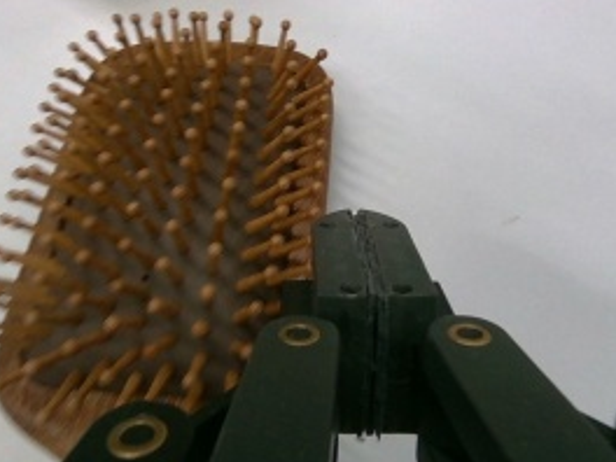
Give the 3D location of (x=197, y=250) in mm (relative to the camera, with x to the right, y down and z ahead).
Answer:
(-30, 5, 136)

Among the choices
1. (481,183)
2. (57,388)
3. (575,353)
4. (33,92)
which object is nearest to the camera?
(57,388)

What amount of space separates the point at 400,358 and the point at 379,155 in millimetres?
104

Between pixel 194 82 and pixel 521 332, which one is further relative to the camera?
pixel 194 82

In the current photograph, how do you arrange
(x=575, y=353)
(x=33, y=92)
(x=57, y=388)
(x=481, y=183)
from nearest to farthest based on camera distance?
(x=57, y=388), (x=575, y=353), (x=481, y=183), (x=33, y=92)

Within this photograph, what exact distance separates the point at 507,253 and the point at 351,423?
9.6 centimetres

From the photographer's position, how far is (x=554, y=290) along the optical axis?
0.483 ft

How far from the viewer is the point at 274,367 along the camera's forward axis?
6.2cm

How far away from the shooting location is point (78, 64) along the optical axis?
0.19 meters

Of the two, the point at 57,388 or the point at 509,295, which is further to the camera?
the point at 509,295

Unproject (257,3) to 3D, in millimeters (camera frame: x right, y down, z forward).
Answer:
(-20, -91, 201)

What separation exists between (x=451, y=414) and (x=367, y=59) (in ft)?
0.50

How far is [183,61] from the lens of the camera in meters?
0.17

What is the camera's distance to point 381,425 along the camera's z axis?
7.6 centimetres

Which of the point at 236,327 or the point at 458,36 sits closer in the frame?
the point at 236,327

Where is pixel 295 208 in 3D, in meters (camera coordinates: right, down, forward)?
(-0.004, -0.006, 0.143)

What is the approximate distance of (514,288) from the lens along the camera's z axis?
0.486 ft

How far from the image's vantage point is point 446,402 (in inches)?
2.48

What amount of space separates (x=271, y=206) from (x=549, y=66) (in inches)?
4.58

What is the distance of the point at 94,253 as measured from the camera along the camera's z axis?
13.0 cm

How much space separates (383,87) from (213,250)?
0.301 feet

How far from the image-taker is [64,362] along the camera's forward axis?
0.11 metres

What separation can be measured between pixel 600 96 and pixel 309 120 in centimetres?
10.4
